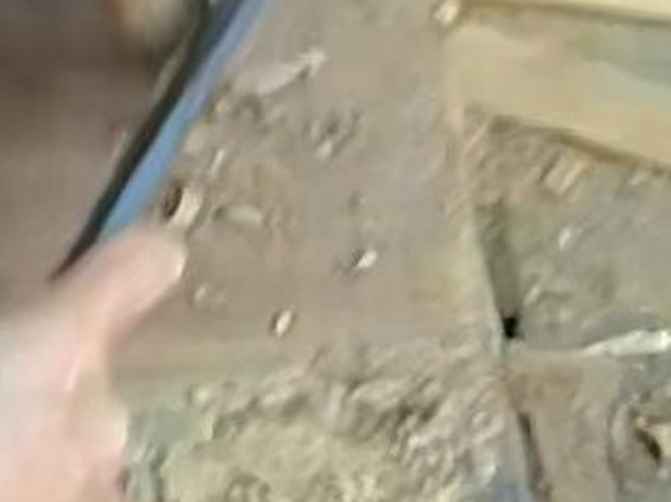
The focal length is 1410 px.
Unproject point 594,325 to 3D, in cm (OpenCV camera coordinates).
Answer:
(11.3, 3.2, 61.3)

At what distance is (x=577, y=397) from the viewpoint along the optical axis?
0.600m

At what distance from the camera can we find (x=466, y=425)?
0.464m

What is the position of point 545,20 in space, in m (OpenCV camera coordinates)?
(0.097, -0.106, 0.653)

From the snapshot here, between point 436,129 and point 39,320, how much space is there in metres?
0.179

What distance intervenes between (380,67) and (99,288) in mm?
156

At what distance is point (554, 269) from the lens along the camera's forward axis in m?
0.615

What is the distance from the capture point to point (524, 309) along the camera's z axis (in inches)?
24.18

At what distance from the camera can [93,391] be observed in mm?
345

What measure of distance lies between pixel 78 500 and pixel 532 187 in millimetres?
338

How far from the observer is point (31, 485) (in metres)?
0.317

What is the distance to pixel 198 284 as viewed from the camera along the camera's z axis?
0.448 meters

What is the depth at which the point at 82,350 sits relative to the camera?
0.343 m

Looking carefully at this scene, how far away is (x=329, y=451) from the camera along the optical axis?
0.443 m

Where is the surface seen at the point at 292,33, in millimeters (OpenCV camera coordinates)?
(-14, -72, 471)
